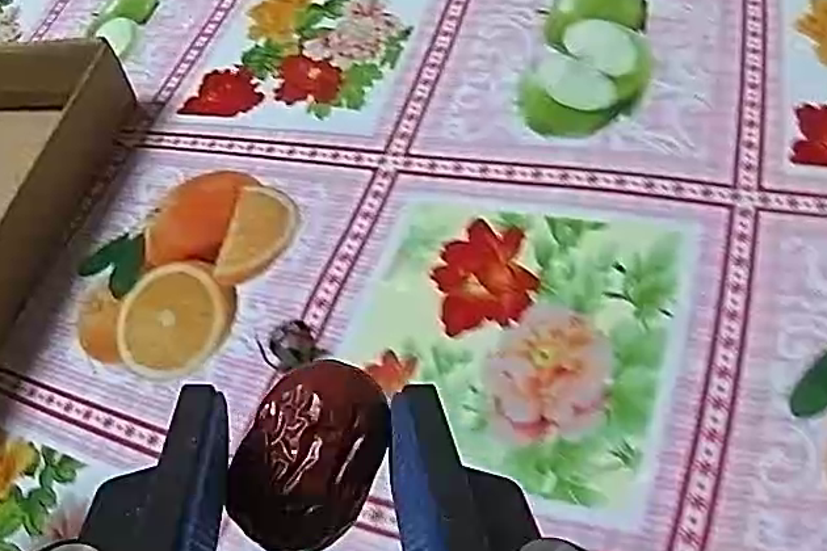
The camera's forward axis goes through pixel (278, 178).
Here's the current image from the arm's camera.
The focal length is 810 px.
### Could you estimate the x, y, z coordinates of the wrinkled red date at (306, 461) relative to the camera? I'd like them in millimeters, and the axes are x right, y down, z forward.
1, 38, 114

